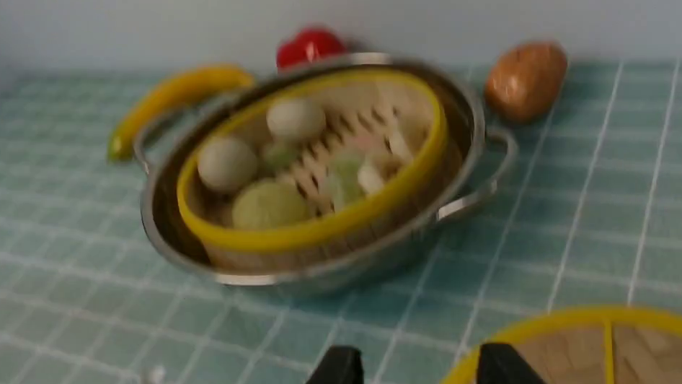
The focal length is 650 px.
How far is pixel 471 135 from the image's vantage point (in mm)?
444

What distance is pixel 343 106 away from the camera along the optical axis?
1.883 ft

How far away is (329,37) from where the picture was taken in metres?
0.657

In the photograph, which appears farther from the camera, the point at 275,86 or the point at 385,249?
the point at 275,86

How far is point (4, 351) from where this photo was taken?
584 mm

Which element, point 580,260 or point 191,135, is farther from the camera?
point 191,135

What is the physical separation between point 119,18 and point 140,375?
503 millimetres

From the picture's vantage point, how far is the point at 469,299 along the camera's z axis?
432mm

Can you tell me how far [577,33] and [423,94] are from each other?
0.599 feet

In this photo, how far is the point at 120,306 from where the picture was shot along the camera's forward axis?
1.866 feet

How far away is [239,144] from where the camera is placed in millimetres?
557

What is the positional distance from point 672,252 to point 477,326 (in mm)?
131

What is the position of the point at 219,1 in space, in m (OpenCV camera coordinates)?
(-0.133, -0.211, 0.753)

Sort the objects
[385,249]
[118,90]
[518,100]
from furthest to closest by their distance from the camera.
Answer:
[118,90] > [518,100] > [385,249]

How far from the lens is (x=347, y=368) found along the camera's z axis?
4.03 inches

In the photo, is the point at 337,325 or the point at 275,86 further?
the point at 275,86

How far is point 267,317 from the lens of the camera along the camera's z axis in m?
0.498

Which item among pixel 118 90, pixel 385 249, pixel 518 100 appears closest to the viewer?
pixel 385 249

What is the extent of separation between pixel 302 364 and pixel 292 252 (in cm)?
8.5

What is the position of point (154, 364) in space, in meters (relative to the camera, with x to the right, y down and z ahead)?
(-0.142, 0.132, 0.510)

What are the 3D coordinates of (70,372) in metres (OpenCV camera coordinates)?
(-0.216, 0.145, 0.539)

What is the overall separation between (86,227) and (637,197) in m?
0.507

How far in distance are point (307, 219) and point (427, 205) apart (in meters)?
0.103
